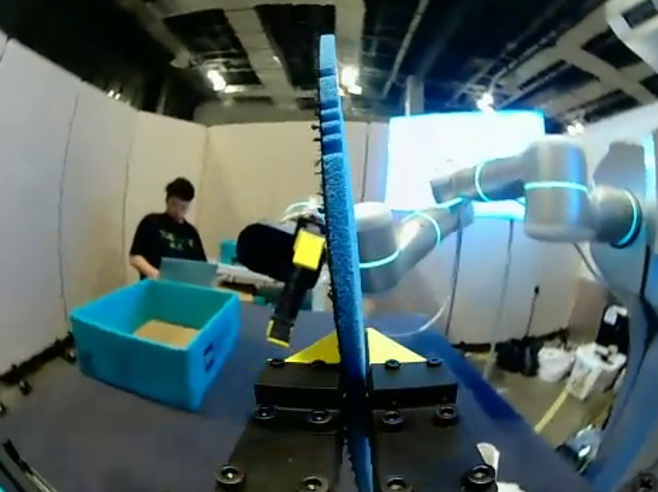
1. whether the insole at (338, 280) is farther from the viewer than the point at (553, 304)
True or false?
False.
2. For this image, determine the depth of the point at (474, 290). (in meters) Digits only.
2.25
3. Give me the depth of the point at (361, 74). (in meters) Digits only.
4.60
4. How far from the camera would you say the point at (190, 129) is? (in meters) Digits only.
2.55
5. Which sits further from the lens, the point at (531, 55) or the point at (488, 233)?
point at (531, 55)
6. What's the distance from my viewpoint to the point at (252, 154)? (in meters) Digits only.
2.57
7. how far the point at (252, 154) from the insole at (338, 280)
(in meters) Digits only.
2.71
